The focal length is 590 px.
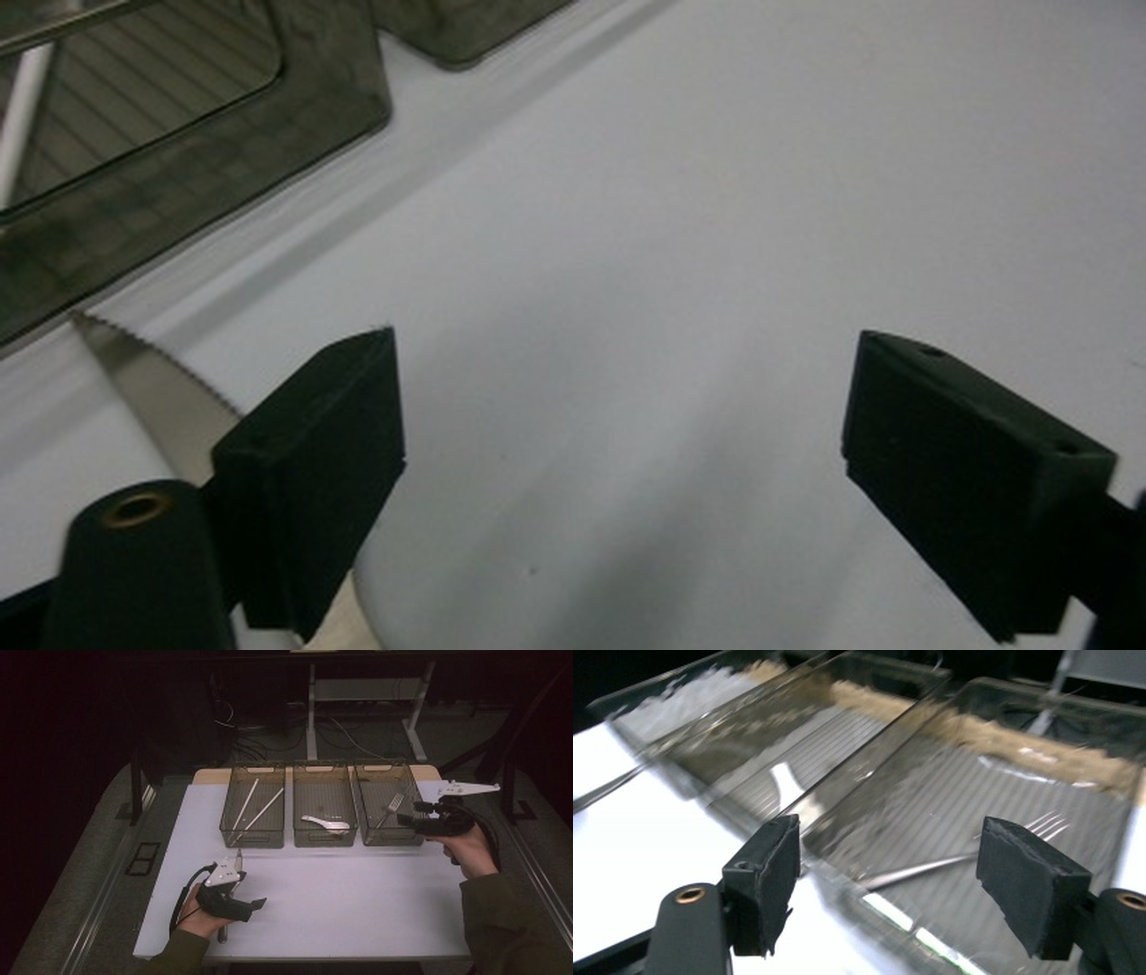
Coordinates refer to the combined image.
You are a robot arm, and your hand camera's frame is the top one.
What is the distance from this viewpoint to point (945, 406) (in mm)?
76

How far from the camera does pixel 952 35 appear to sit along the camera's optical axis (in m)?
0.254

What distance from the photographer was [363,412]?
0.081m

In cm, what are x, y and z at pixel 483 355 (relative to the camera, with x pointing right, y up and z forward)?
(-2.4, -0.8, 15.7)

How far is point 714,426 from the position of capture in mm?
149

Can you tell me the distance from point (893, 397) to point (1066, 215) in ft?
0.567

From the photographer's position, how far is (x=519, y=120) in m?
0.209

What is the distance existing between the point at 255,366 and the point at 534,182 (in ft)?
0.326

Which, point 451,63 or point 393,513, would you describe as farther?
point 451,63

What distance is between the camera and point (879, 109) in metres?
0.224

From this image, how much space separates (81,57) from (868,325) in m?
0.278

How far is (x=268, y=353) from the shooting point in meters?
0.154

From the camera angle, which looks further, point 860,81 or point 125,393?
point 860,81

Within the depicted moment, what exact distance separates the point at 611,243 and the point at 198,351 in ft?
0.388

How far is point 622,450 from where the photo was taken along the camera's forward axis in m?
0.144

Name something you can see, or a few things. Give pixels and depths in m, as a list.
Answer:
- serrated knife (143, 371): 0.145 m

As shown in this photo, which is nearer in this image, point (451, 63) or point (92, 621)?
point (92, 621)

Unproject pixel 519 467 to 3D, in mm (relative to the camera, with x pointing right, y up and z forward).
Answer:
(-13, -34, 141)
